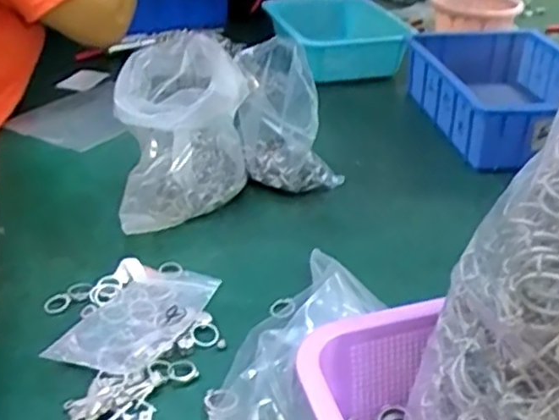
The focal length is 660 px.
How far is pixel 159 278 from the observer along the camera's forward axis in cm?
54.7

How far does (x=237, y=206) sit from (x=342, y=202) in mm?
116

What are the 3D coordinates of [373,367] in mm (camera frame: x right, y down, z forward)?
(58, 97, 404)

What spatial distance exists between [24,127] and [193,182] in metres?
0.310

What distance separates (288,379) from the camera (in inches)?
16.94

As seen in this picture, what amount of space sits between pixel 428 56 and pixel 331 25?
0.943 feet

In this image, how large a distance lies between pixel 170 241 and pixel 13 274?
0.134 meters

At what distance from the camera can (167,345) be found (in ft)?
1.572

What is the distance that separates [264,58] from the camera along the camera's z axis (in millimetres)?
662

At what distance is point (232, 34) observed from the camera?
120.9 centimetres

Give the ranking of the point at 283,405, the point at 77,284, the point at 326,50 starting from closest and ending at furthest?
the point at 283,405
the point at 77,284
the point at 326,50

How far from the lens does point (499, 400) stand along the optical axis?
272 millimetres

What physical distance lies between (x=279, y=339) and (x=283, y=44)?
1.111 feet

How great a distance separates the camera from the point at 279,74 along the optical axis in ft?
2.243

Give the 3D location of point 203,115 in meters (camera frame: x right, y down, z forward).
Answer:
(-0.066, -0.082, 0.576)

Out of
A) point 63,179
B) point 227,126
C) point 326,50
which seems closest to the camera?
point 227,126

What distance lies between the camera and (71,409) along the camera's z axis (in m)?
0.431

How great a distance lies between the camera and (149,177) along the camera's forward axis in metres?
0.611

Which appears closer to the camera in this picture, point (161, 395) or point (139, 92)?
point (161, 395)

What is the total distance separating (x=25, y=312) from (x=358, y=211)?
343 mm

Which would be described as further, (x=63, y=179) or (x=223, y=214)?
(x=63, y=179)

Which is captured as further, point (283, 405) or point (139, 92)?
point (139, 92)

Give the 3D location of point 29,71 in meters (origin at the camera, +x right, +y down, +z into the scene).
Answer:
(-0.352, -0.195, 0.940)
